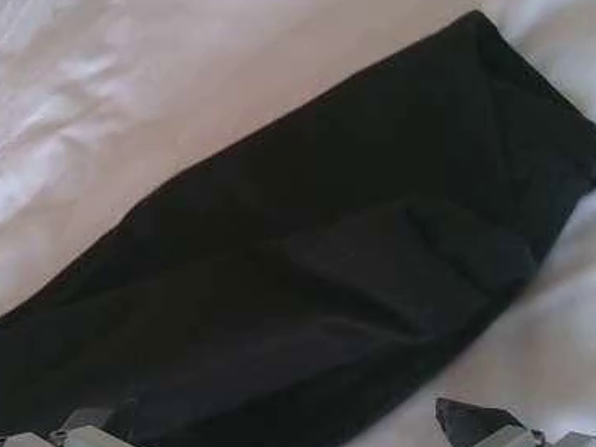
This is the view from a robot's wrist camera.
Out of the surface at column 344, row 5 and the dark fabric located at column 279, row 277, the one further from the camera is the surface at column 344, row 5.
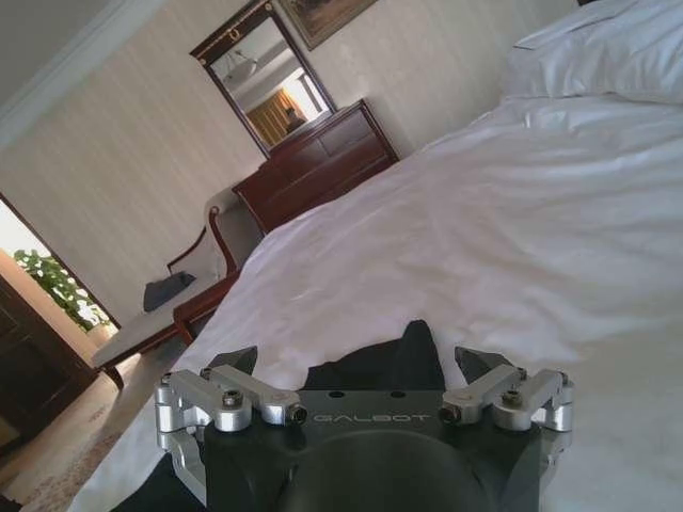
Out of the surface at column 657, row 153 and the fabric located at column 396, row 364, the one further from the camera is the surface at column 657, row 153.
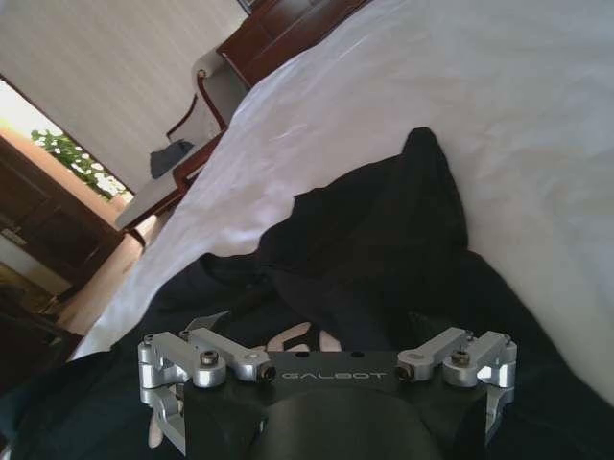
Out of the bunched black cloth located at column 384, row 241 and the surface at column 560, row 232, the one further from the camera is the bunched black cloth located at column 384, row 241.
